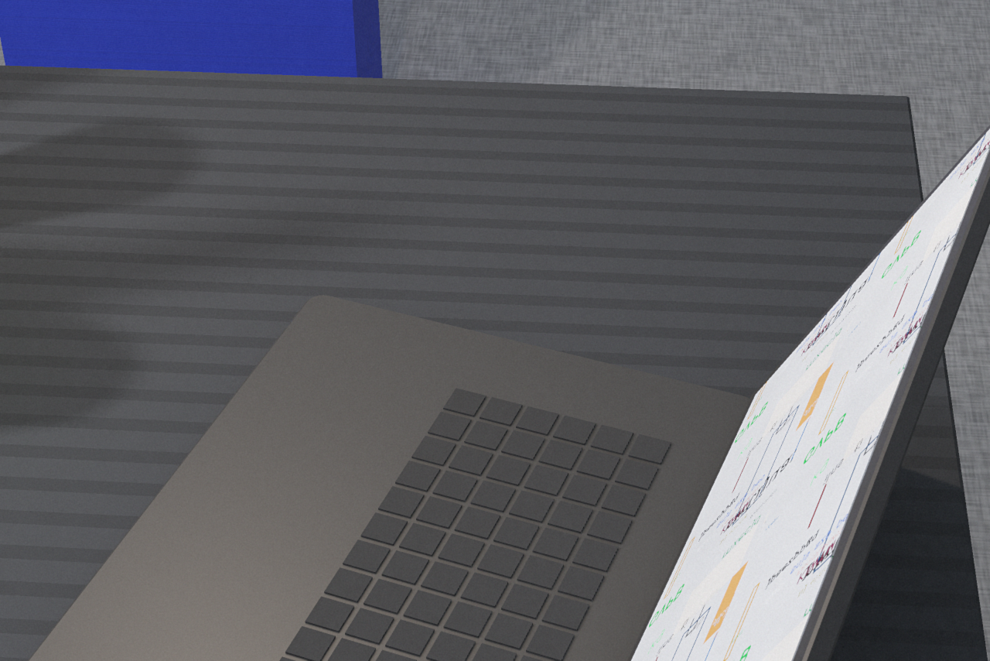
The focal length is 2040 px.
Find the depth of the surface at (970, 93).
288.3 cm
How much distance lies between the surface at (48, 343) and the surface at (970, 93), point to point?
207.0 cm
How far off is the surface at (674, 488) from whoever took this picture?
94.3 cm
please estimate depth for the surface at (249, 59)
249.9 cm
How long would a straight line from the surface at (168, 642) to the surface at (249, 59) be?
170.1 cm
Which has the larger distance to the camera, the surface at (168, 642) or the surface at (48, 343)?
the surface at (48, 343)
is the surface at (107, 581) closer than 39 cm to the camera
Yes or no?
no
